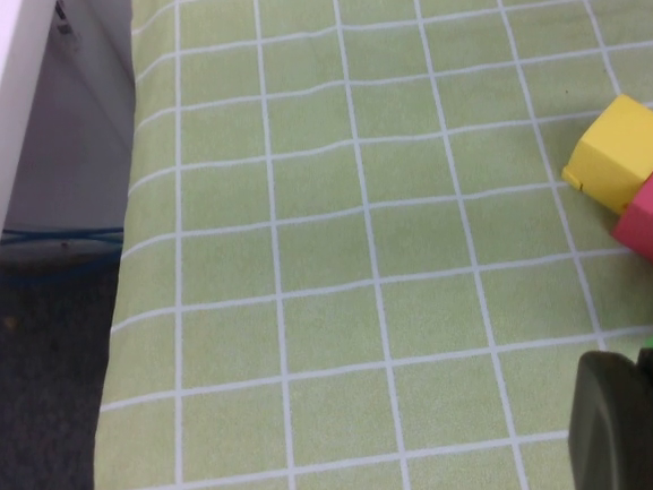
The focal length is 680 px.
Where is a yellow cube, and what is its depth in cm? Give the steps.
Position in the image: (617, 154)
Edge pixels: (586, 194), (652, 112)
Apparent span = sqrt((652 - 586)^2 + (194 - 112)^2) = 105 px
Real span: about 5.0 cm
Depth = focal length * real span / apparent span = 680 * 5.0 / 105 = 32.4 cm
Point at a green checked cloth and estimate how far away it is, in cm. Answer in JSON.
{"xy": [368, 286], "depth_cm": 34.0}
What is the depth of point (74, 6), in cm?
63.0
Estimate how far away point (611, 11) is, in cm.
41.4
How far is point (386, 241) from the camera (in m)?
0.351
